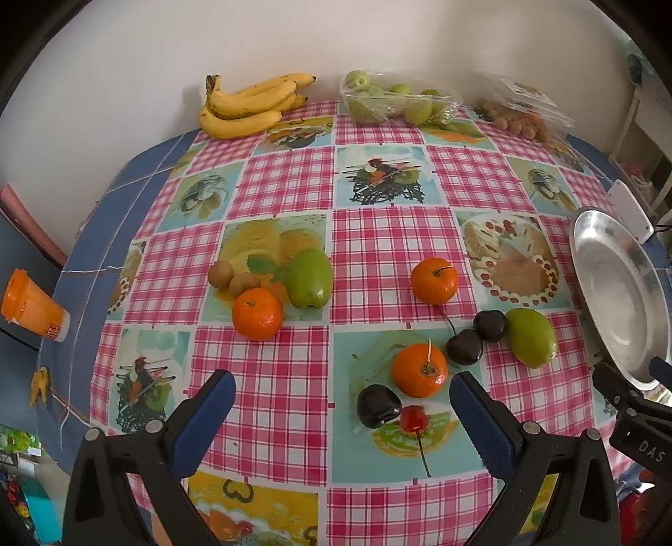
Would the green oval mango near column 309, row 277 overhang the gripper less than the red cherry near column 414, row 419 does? no
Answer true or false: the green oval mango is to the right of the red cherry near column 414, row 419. false
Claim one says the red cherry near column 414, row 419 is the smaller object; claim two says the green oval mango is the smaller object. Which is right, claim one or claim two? claim one
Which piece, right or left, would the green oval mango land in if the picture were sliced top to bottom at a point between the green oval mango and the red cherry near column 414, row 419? left
